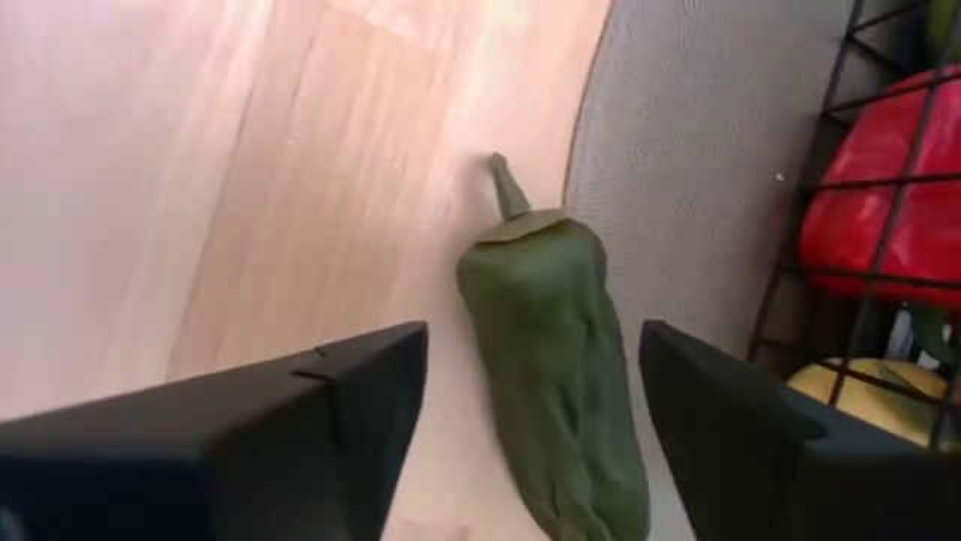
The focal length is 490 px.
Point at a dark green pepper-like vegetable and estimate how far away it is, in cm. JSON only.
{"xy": [559, 365], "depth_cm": 12.3}
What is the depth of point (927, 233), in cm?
13.3
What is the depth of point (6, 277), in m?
0.102
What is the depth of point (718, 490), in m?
0.072
